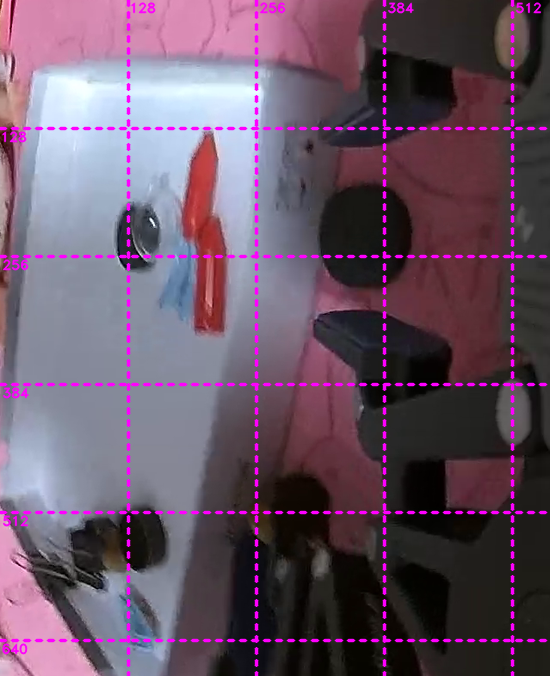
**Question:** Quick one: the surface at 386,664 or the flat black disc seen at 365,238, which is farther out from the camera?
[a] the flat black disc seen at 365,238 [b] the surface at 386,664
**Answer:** a

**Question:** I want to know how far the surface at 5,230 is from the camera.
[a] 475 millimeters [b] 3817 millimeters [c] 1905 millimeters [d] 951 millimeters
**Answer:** a

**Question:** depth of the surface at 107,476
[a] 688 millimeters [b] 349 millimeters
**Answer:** b

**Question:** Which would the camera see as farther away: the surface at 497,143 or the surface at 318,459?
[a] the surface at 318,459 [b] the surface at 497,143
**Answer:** a

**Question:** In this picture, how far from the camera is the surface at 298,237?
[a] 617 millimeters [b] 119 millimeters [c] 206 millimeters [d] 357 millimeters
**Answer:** c

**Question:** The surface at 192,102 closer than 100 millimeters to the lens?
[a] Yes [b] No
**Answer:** b

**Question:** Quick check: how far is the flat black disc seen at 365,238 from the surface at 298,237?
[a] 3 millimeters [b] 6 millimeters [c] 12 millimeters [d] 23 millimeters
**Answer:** d

